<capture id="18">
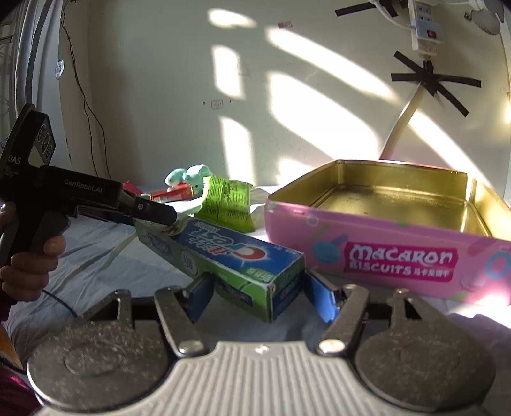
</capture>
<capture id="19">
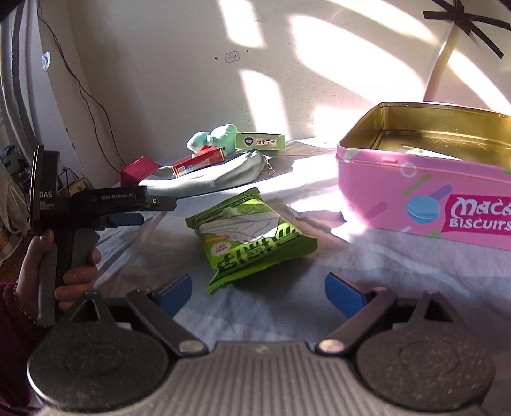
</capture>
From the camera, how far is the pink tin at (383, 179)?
approx. 16.7 cm

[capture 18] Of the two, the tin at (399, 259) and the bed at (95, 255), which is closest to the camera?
the tin

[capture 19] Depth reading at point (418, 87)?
approx. 33.6 cm

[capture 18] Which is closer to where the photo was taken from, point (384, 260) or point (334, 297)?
point (334, 297)

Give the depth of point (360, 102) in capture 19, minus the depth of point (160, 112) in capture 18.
-20.2 cm

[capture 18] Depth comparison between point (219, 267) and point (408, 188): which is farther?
point (408, 188)

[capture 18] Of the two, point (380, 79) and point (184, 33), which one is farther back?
point (184, 33)

